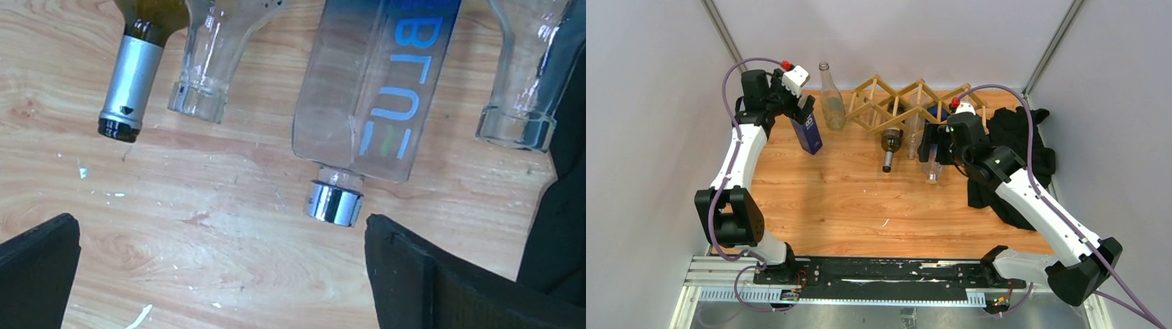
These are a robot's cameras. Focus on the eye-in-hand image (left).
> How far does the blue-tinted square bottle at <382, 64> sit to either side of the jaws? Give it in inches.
right: 3.7 in
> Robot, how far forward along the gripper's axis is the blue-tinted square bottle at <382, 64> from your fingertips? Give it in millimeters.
160 mm
